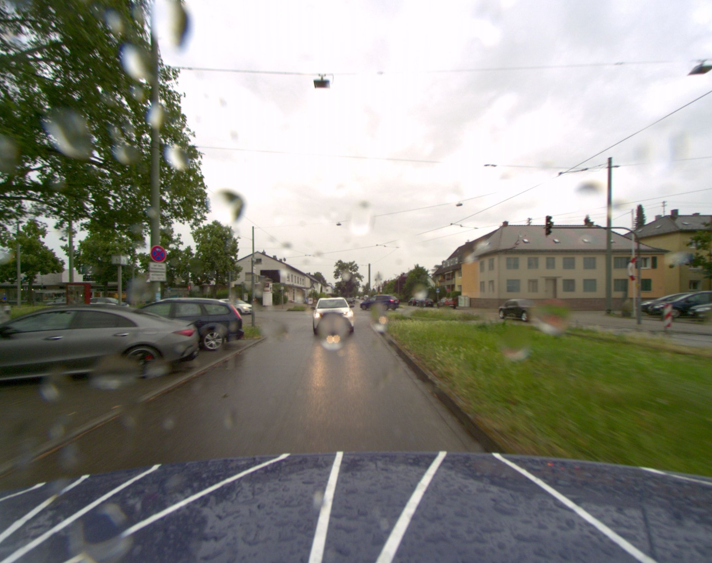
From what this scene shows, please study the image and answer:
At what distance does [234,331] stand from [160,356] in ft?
10.4

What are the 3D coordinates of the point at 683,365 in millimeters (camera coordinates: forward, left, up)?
(6870, -7029, -1840)

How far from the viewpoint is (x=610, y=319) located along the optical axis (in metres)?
20.7

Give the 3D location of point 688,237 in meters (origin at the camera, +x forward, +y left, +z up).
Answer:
(42.01, -42.65, 5.54)

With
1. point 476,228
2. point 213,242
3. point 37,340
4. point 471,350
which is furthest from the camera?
point 213,242

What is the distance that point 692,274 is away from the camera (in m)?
41.8

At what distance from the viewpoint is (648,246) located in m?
39.3

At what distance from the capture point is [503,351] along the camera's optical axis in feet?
23.3

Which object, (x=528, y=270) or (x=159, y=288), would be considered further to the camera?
(x=159, y=288)

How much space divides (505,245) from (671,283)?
24.4m

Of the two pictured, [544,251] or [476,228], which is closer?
[476,228]

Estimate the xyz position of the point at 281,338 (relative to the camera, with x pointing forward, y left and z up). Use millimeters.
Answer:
(12482, 3158, -2381)

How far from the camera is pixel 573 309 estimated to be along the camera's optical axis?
35.6 metres

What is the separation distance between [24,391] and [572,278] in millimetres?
45068

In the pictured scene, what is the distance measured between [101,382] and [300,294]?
58.7 m

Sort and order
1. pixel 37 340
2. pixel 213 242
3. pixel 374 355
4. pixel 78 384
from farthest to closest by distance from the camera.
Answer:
pixel 213 242 > pixel 374 355 > pixel 78 384 > pixel 37 340

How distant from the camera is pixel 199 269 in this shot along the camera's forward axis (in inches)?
1620

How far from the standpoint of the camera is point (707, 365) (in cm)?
689

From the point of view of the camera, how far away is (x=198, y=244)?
4403cm

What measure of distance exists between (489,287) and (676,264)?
83.3 feet

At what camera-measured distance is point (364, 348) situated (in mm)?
9292

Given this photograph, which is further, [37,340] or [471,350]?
[471,350]

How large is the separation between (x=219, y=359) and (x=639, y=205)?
7769cm
